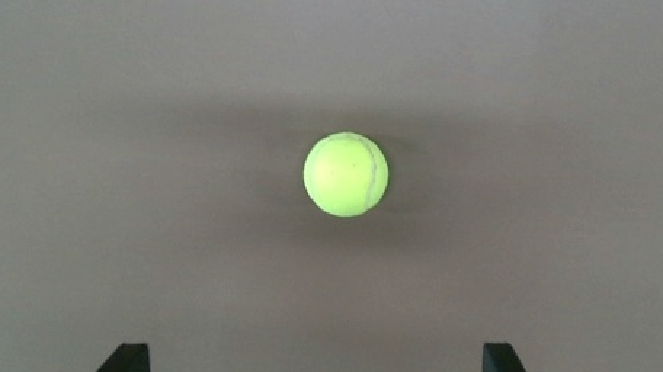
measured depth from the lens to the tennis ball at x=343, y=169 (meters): 0.419
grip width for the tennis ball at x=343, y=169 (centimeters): 6.3
